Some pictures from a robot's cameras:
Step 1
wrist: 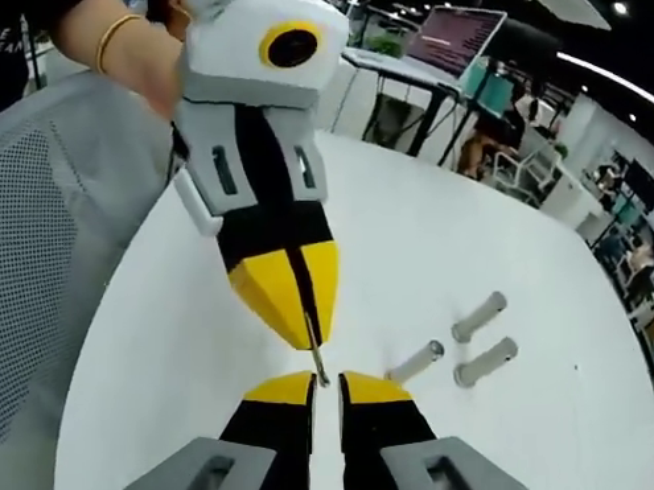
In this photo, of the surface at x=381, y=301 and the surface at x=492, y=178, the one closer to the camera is the surface at x=381, y=301.
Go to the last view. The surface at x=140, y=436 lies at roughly twelve centimetres from the camera.
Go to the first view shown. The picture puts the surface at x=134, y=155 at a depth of twenty-five centimetres.
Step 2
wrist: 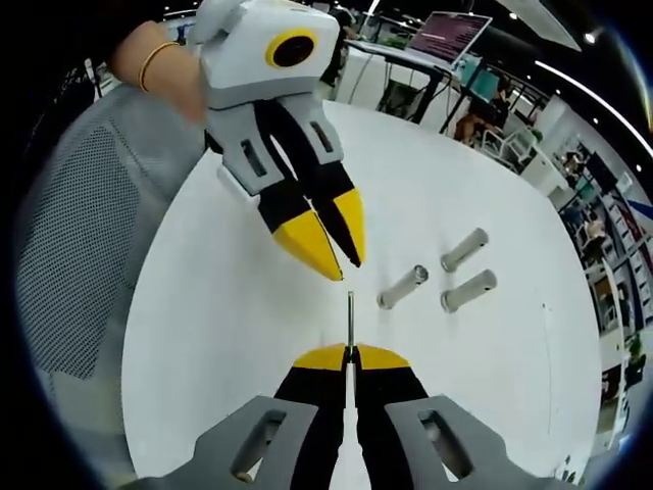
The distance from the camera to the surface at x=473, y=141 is one hundred seventy-two centimetres.
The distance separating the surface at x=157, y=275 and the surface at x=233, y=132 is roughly sixteen centimetres.
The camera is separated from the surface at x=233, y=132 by ten centimetres.
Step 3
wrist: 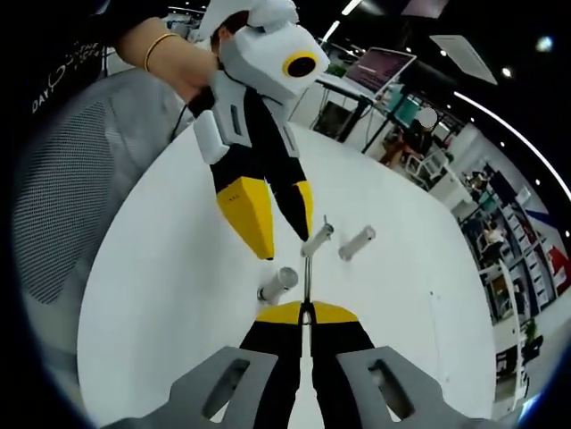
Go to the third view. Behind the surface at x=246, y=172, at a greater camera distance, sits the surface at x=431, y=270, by twenty-seven centimetres.
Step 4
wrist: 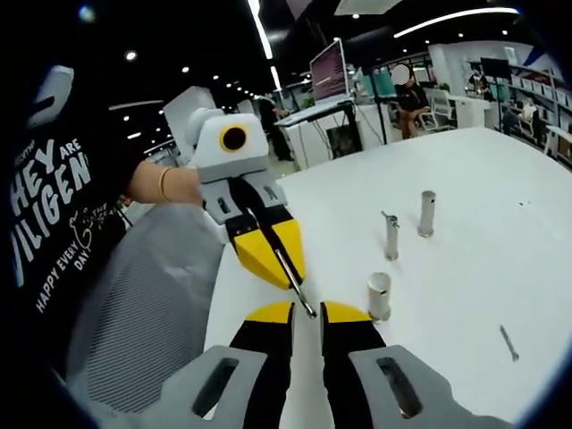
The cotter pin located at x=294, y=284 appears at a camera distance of eleven centimetres.
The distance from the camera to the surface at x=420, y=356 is eleven centimetres.
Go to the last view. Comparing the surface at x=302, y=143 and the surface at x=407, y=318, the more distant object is the surface at x=302, y=143.
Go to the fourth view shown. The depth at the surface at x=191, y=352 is eighteen centimetres.
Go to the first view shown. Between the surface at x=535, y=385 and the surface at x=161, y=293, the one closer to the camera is the surface at x=161, y=293.
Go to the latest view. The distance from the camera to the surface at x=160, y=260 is twenty-five centimetres.
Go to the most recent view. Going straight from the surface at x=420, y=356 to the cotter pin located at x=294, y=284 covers fifteen centimetres.
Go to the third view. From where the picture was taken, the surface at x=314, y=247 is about twenty-three centimetres away.
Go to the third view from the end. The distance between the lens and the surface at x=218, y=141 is nine centimetres.
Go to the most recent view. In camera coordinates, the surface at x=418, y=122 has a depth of one hundred seventy-two centimetres.
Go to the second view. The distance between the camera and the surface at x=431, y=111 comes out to one hundred fifty-one centimetres.
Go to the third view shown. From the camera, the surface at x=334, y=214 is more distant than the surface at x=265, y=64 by twenty-four centimetres.
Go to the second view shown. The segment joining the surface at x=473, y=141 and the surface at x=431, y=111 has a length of sixty-two centimetres.
